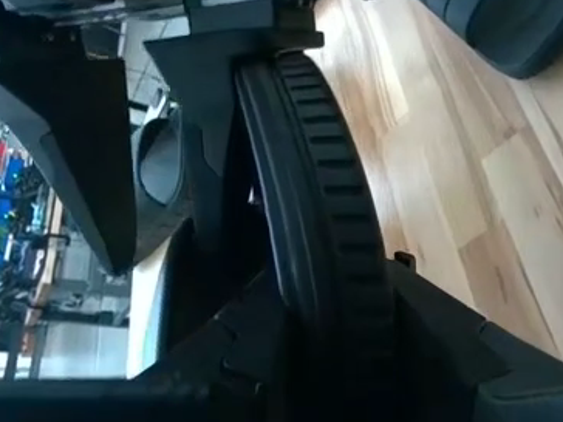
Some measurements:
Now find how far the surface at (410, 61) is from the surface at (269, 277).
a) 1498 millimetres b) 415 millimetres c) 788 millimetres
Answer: b)
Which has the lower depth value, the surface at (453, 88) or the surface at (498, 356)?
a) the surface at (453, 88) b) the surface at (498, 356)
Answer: b)
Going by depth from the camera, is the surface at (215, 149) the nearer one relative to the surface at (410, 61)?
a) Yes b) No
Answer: a)
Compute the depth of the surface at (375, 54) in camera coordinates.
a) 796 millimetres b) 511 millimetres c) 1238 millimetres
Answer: b)
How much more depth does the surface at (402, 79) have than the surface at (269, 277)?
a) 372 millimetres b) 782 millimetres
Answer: a)
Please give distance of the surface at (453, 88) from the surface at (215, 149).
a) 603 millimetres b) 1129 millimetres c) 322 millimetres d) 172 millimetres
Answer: c)
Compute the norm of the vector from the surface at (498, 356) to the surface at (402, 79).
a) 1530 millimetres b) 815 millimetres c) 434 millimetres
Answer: c)
